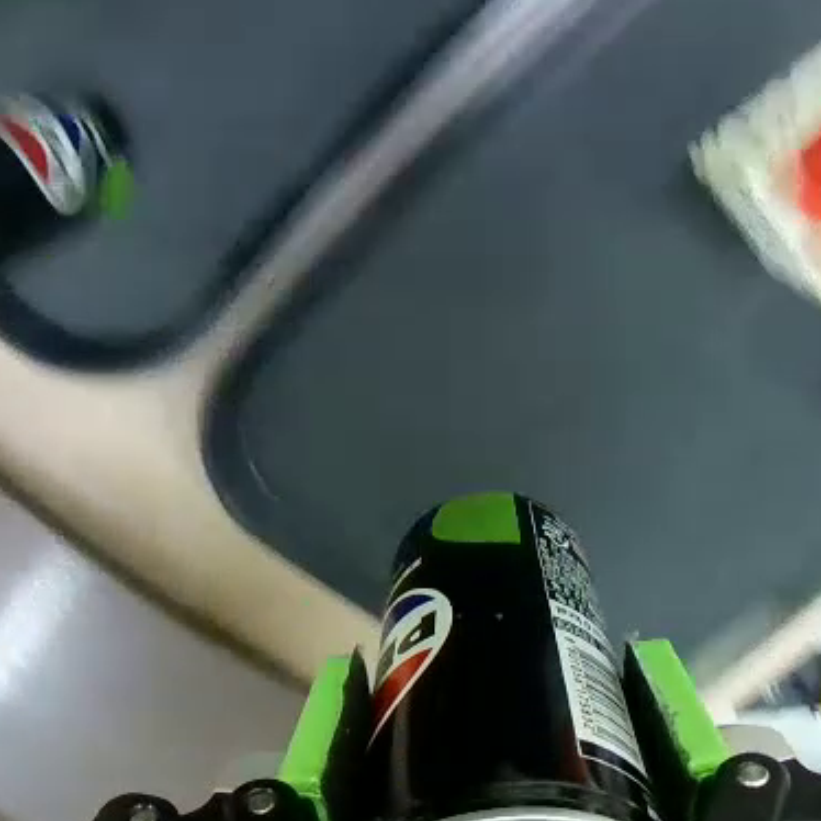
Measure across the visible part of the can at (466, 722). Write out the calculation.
Actual size: about 4.1 cm
Edge pixels: (371, 727), (630, 714)
Size in pixels = sqrt((630 - 371)^2 + (727 - 714)^2) = 259 px
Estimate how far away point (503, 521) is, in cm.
16.7
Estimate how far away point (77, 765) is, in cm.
36.8
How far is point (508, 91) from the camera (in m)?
0.24
